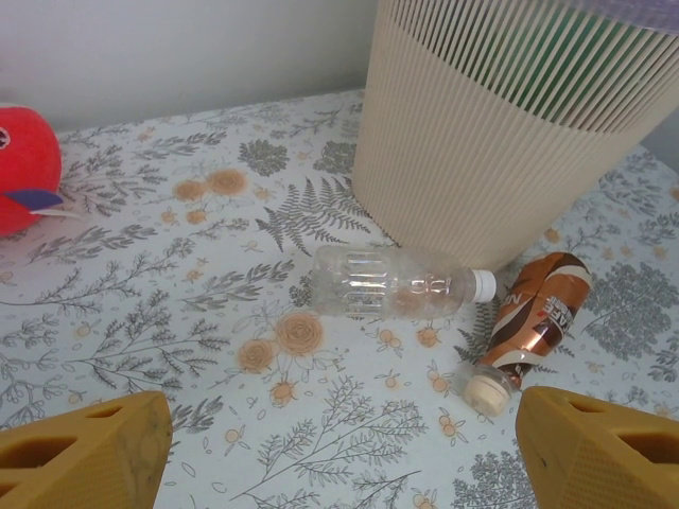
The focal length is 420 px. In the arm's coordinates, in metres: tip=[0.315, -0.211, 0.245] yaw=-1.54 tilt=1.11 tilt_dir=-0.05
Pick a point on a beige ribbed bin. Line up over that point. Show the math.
Beige ribbed bin: at (503, 103)
Spot straight below the gripper: below the picture
Gap right in the picture ≈ 0.114 m
Gap up in the picture ≈ 0.213 m
Picture right, in the arm's axes = (cos(yaw), sin(yaw)) = (cos(-1.54), sin(-1.54)) = (0.031, -1.000)
Picture up, in the arm's axes = (-sin(yaw), cos(yaw)) = (1.000, 0.031)
Move = gap right × picture right + gap up × picture up = 0.114 × (0.031, -1.000) + 0.213 × (1.000, 0.031) = (0.217, -0.107) m
Goal = tip + move = (0.315, -0.211) + (0.217, -0.107) = (0.532, -0.318) m
Distance to move = √(0.217² + (-0.107)²) = 0.242 m
Lined up already (within 0.02 m)? 0.242 ≥ 0.02, so no
